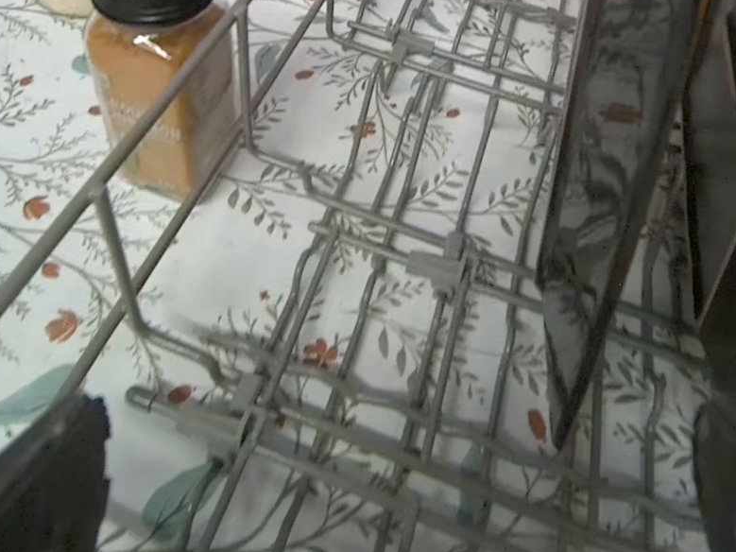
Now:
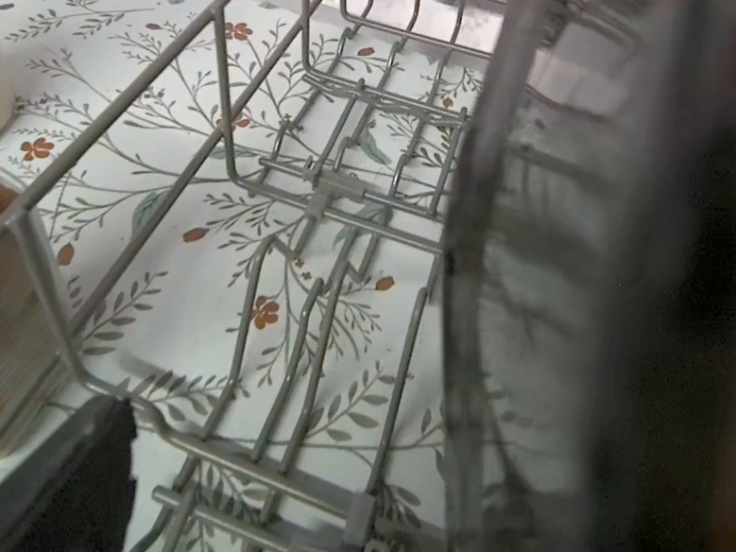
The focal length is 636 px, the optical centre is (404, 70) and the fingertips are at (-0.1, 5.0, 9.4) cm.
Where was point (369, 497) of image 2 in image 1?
[459, 235]
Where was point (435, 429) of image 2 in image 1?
[498, 204]
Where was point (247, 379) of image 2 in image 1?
[359, 168]
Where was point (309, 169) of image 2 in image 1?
[387, 32]
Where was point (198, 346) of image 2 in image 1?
[319, 146]
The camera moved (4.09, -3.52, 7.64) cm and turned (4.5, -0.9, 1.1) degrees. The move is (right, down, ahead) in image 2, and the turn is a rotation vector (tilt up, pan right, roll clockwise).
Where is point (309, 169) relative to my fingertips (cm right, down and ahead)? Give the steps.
In image 1: (387, 32)
Lens distortion: small
Corrected for the turn = (387, 32) rotated by (-4.5, 0.9, -1.1) degrees = (397, 82)
Disparity in x = 397 - 309 = 88 px
Pixels from centre = 397 - 404 = -7 px
Depth = (focal length * move right - pixels from centre * move ahead) / disparity = (636 * 4.09 - (-7) * 7.64) / 88 = (2601.24 - (-53.48)) / 88 = 2654.72 / 88 = 30.2 cm
Right of the camera: about -4.5 cm
Down from the camera: about 4.4 cm
From the fingertips = (right, down, depth) - fingertips = (-4.5, 4.4, 30.2) - (-0.1, 5.0, 9.4) = (-4.4, -0.6, 20.8) cm
Would the fingertips close on that exact spot? no
